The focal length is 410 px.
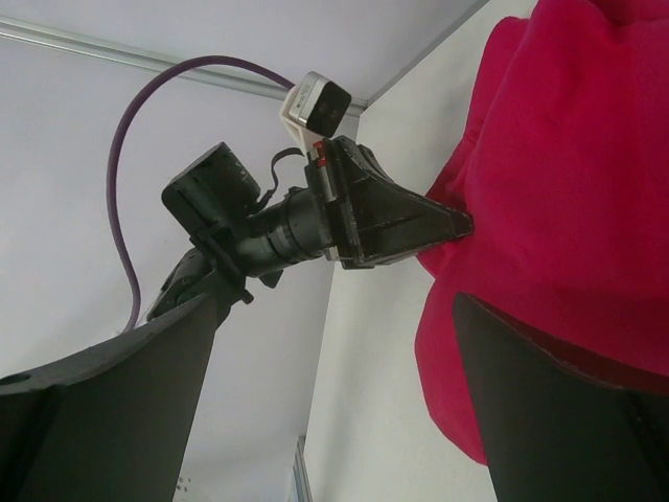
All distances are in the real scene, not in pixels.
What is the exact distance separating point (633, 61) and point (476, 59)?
19.3 centimetres

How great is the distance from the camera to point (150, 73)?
29.54 inches

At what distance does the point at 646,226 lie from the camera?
0.180m

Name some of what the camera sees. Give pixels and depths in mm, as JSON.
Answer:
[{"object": "crimson t-shirt", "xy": [575, 177], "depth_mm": 214}]

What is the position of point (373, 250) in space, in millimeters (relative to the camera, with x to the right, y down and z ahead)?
(28, -5, 302)

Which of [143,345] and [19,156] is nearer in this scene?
[143,345]

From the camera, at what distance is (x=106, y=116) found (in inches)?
29.33

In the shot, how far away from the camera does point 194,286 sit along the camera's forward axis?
1.135 feet

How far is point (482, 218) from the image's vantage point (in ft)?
0.862

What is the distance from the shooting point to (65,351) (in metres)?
0.779

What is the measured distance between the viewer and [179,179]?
326 mm

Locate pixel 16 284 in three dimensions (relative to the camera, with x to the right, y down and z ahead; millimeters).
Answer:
(-589, 52, 744)

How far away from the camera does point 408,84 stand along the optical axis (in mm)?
543

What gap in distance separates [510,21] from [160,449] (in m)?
0.339

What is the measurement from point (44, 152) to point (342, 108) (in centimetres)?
65.9

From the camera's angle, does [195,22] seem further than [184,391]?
Yes

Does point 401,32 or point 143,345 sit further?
point 401,32

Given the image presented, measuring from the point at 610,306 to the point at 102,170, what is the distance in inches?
32.30
